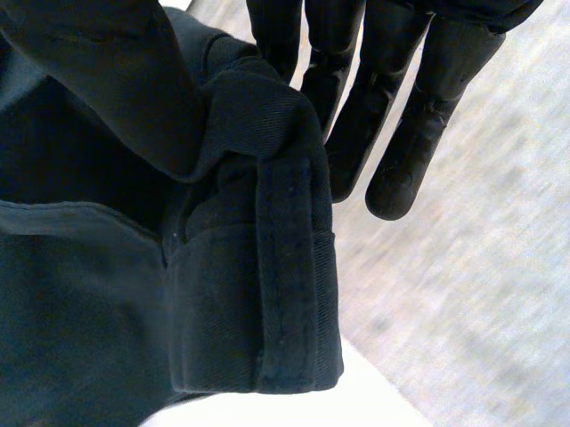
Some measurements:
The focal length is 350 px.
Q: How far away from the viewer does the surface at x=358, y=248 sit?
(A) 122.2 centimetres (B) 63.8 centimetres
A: (B)
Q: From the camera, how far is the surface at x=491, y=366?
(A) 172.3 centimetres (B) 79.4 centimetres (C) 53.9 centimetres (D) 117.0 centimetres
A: (C)
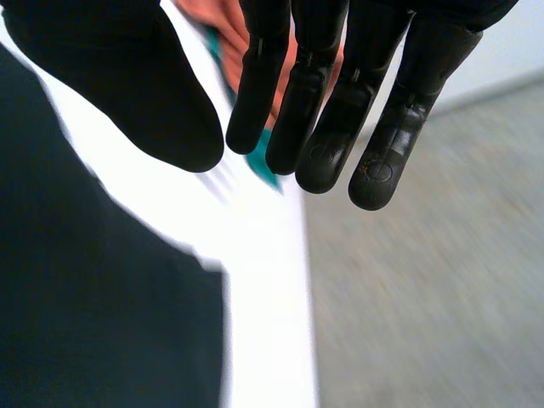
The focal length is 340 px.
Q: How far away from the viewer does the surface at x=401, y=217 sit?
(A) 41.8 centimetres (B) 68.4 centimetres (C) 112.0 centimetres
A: (B)
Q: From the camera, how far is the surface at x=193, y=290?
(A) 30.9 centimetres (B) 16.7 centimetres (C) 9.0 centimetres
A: (A)
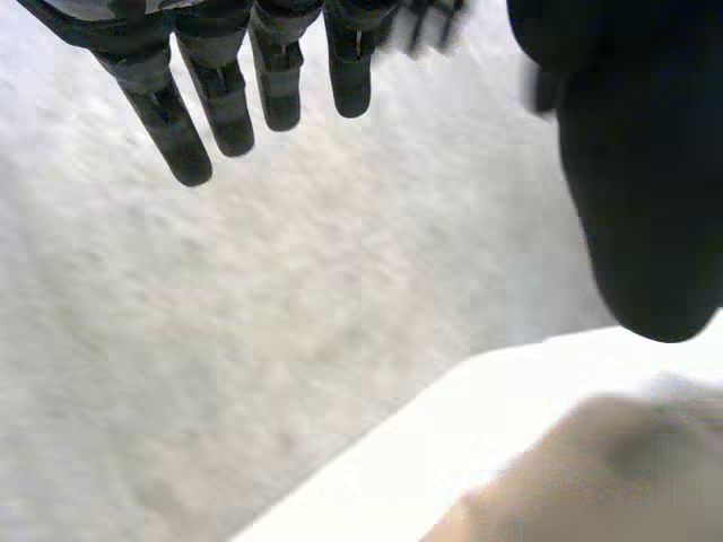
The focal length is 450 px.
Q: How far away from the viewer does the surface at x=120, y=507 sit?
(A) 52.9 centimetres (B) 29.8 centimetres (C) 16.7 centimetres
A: (A)
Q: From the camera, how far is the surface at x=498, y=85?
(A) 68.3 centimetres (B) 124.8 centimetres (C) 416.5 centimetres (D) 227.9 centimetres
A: (B)
